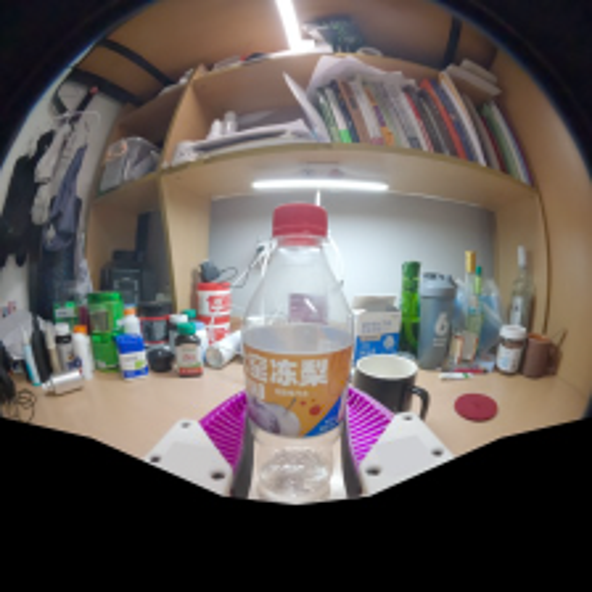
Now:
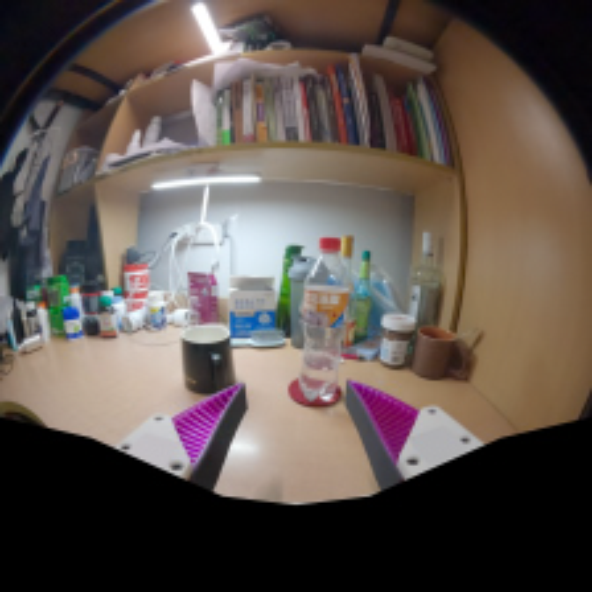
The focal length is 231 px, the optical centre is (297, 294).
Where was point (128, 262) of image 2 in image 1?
[203, 280]
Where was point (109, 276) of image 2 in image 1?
[178, 295]
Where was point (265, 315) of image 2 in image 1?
[389, 338]
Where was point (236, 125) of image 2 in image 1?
[357, 125]
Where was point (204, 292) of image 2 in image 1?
[314, 315]
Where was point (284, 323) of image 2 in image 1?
[405, 345]
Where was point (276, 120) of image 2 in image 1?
[395, 126]
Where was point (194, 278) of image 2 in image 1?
[296, 300]
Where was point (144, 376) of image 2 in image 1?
hidden
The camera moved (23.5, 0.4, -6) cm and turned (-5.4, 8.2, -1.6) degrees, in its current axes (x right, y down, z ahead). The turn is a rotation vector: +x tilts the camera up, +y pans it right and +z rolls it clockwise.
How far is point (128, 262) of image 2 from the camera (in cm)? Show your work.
Same point in image 1: (203, 280)
Lens distortion: too large to triangulate
Depth by eye: about 63.6 cm
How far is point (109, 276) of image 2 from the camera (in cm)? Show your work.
Same point in image 1: (178, 295)
Lens distortion: too large to triangulate
Depth by eye: about 58.8 cm
